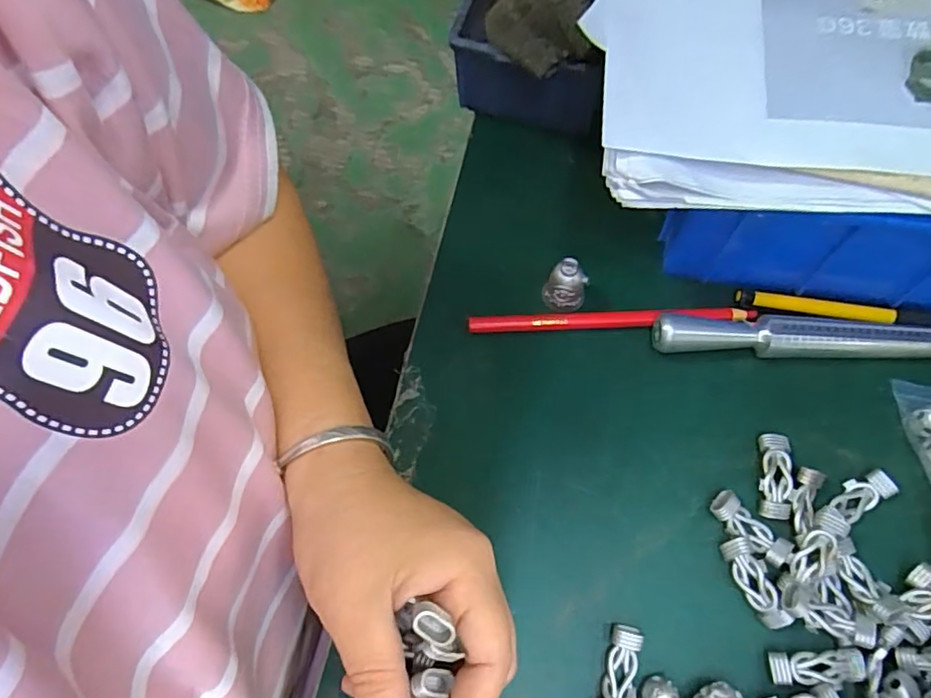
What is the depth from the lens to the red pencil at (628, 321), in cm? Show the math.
Edges: (467, 325), (754, 316)
Physical span across the view ~ 16.9 cm
Apparent span = sqrt((754 - 467)**2 + (325 - 316)**2) = 287 px
Focal length ~ 560 px
Depth = focal length * physical span / apparent span = 560 * 16.9 / 287 = 33.0 cm
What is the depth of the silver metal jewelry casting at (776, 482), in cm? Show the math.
Edges: (775, 433), (775, 520)
Physical span across the view ~ 4.7 cm
Apparent span = 520 - 433 = 87 px
Depth = focal length * physical span / apparent span = 560 * 4.7 / 87 = 30.3 cm
